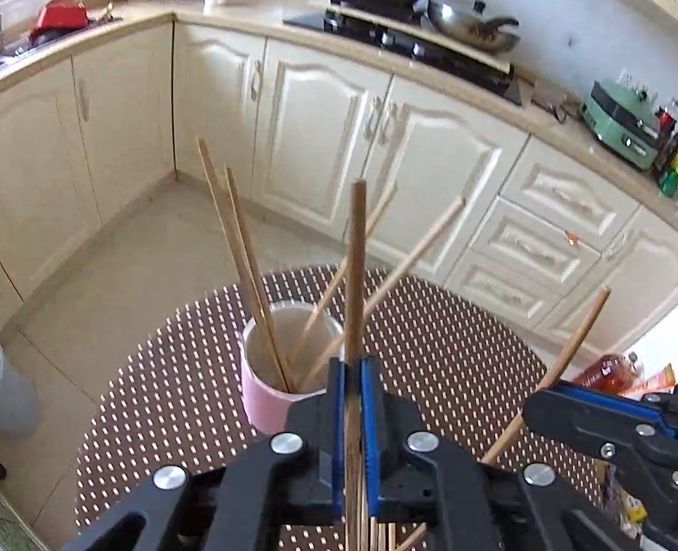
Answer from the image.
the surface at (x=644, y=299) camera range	102.1 centimeters.
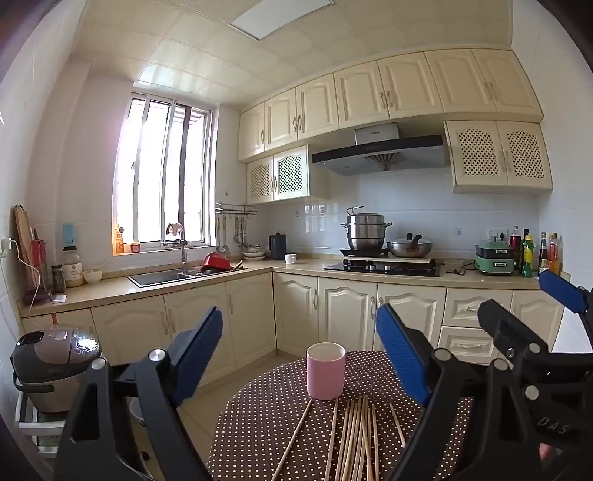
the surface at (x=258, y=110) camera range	194.0 centimeters.
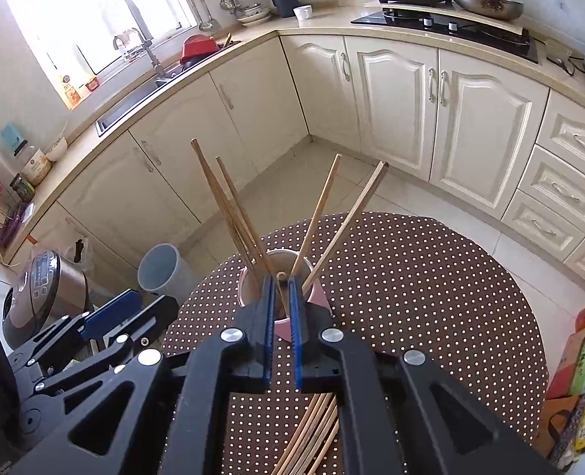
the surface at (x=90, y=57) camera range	92.7 centimeters.
